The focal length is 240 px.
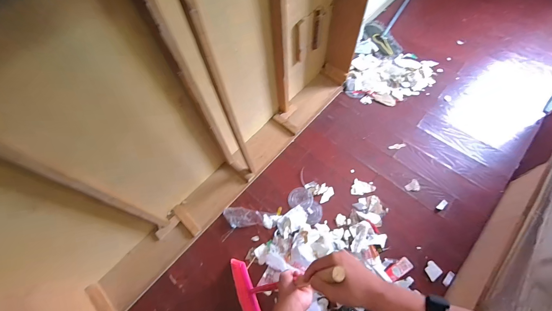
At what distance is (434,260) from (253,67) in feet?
4.28

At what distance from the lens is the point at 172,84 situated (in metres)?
0.89

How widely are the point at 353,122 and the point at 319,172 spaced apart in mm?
435

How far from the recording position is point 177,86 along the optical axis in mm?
897

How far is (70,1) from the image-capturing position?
2.233 feet

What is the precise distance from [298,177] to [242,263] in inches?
21.56

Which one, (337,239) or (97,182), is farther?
(337,239)

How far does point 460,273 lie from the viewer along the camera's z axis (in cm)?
116.0

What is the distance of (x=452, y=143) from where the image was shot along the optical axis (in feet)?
4.83

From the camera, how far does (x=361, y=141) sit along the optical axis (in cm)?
154.0

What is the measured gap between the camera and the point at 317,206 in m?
1.36

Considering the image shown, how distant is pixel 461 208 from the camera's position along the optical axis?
1313 mm

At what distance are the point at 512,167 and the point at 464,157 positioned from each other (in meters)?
0.23

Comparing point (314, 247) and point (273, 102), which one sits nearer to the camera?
point (314, 247)

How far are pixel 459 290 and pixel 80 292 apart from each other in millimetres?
1704

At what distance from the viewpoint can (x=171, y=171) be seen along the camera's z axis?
122.7 centimetres

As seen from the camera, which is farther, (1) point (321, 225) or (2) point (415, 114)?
(2) point (415, 114)

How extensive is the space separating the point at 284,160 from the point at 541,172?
1.22m

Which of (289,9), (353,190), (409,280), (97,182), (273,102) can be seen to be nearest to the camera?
(97,182)

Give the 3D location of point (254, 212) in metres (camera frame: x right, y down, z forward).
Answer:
(-0.117, 0.312, 1.333)

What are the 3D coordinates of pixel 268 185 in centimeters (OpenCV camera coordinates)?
(-4.3, 17.2, 141.1)

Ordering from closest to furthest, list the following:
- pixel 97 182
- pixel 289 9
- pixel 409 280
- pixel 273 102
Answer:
pixel 97 182, pixel 289 9, pixel 409 280, pixel 273 102

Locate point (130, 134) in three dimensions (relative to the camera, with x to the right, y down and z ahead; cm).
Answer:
(-55.4, -8.1, 92.4)
